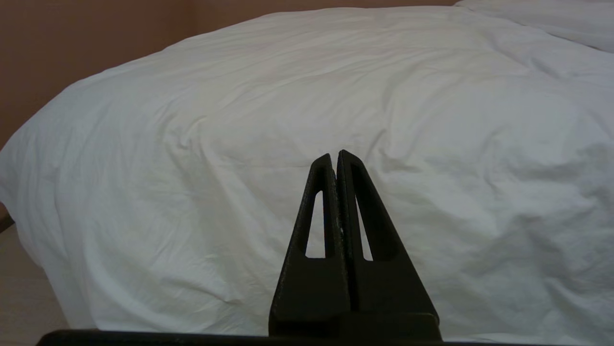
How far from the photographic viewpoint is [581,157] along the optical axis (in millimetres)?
414

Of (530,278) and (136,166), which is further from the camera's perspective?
(136,166)

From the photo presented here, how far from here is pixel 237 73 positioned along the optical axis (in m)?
0.647

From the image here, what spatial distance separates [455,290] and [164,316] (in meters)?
0.434

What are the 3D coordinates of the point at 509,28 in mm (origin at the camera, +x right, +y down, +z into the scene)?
(636, -472, 987)

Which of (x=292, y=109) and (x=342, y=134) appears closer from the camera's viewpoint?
(x=342, y=134)

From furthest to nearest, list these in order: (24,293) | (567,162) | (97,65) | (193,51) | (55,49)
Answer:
(97,65) > (55,49) > (24,293) > (193,51) > (567,162)

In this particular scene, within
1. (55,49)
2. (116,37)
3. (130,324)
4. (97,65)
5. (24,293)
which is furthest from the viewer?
(116,37)

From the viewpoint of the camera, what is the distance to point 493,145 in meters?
0.441

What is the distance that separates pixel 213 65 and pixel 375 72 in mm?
364

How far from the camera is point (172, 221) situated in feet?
1.598

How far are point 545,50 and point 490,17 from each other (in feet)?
2.104

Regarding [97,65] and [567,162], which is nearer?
[567,162]

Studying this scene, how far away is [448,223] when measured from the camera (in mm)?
428

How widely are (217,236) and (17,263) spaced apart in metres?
1.022

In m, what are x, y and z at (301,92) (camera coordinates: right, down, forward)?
(-0.013, -0.146, 0.538)

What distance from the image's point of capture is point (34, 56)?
1.284 meters

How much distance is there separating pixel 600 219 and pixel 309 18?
133.1 centimetres

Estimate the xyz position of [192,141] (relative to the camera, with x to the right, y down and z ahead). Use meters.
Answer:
(-0.184, -0.056, 0.490)

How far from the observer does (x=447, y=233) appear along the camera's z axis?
42.9 centimetres

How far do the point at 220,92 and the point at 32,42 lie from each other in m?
1.277

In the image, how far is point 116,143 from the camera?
1.643ft

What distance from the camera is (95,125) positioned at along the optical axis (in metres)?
0.522
